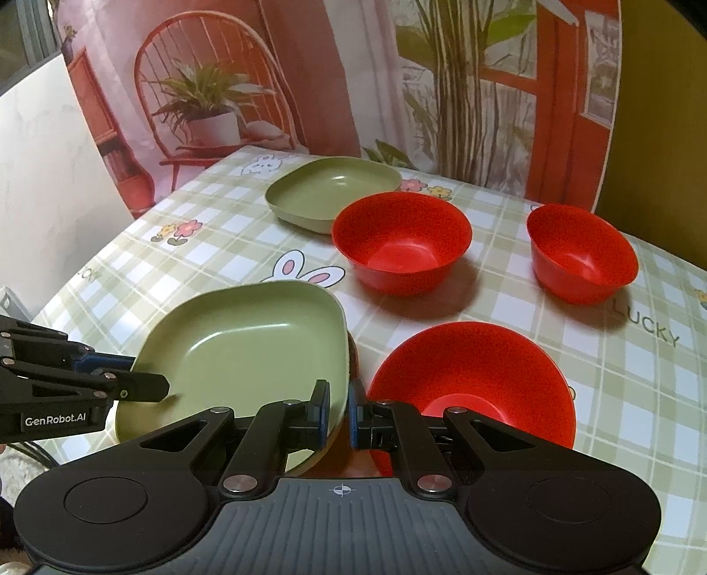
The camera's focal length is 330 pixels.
Question: How much distance separates the camera from the surface at (206,456)? A rough figure will do.
Answer: About 7 centimeters.

Question: Tell me which of the surface at (221,101) and the smaller bowl @ (581,254) is more distant from the lens.
Answer: The surface at (221,101) is further.

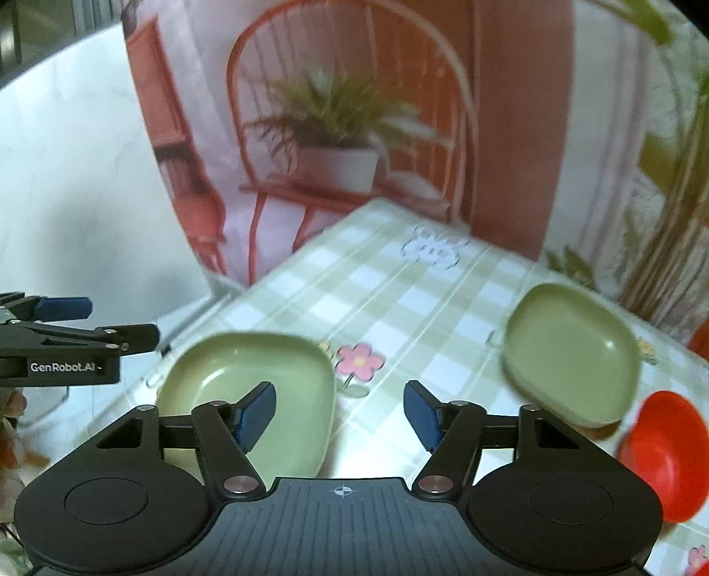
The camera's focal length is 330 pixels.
Question: How much distance separates the camera from the green-checked counter @ (399,288)? A rough figure will do.
Answer: About 36 centimeters.

Question: Tell me which of the surface at (324,195) and the surface at (341,275) is more distant from the lens.
Answer: The surface at (324,195) is further.

